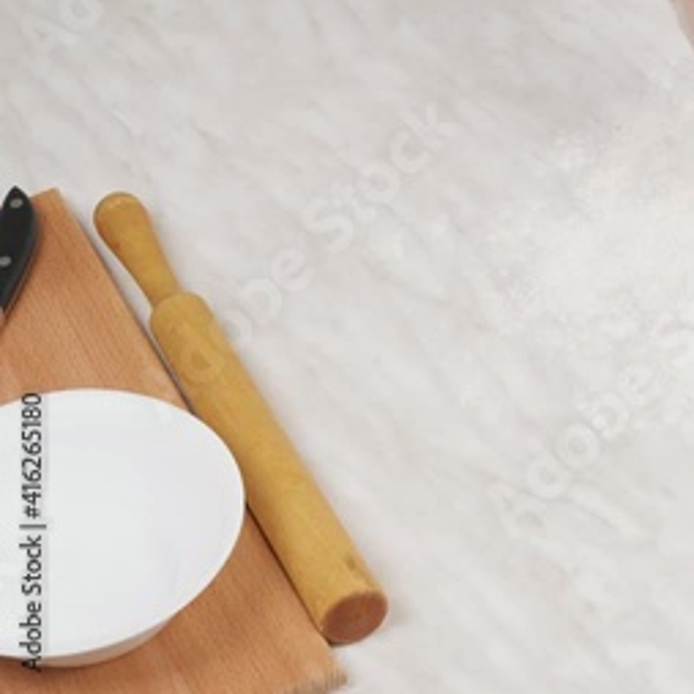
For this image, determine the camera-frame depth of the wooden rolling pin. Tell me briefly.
Roughly 5.5 feet.
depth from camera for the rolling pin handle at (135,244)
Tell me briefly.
5.9 feet, roughly.
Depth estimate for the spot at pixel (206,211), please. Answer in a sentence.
Its depth is about 6.1 feet.
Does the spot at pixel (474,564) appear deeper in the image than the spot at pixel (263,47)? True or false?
false
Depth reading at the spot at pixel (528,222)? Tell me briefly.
Roughly 6.0 feet from the viewpoint.
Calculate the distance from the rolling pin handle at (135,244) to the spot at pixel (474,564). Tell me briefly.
Around 1.1 feet.
